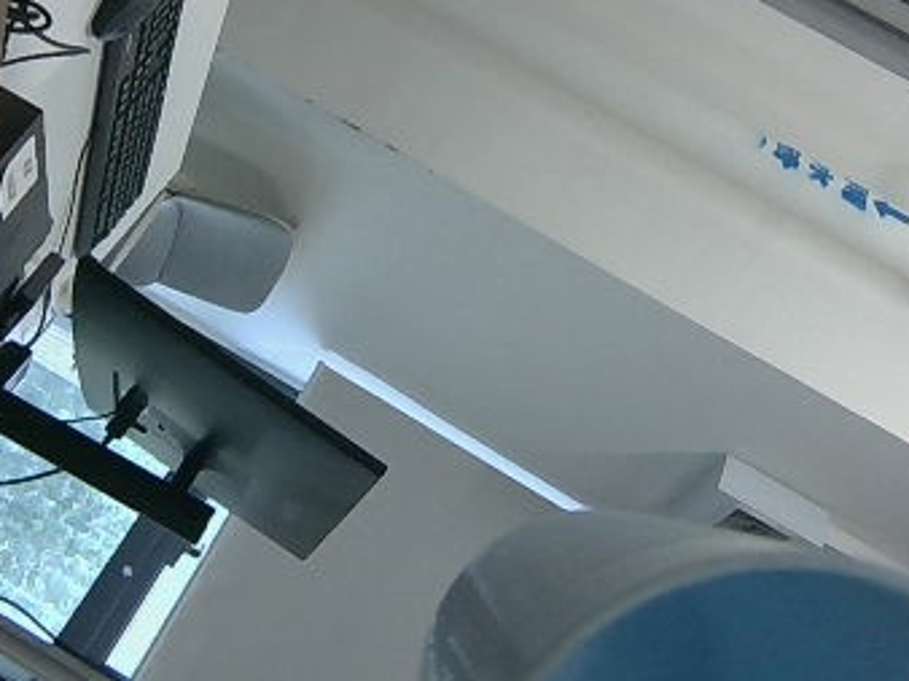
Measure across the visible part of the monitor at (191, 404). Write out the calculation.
Physical size: about 32.1 cm
Edge pixels: (72, 314), (343, 519)
Size in pixels = sqrt((343 - 72)^2 + (519 - 314)^2) = 340 px
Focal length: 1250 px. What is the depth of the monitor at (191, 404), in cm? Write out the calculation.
Depth = focal length * physical size / size in pixels = 1250 * 32.1 / 340 = 118.0 cm
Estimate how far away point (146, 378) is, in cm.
117.7
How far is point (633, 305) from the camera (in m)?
2.43
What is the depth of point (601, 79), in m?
2.56
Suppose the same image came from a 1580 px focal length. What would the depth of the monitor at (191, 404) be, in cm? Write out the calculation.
Depth = focal length * physical size / size in pixels = 1580 * 32.1 / 340 = 149.2 cm
